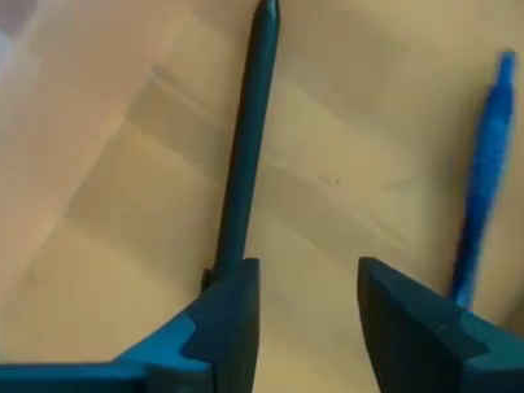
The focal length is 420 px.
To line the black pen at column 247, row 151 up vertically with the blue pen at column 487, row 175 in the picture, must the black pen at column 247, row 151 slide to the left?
no

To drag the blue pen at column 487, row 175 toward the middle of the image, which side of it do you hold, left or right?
left

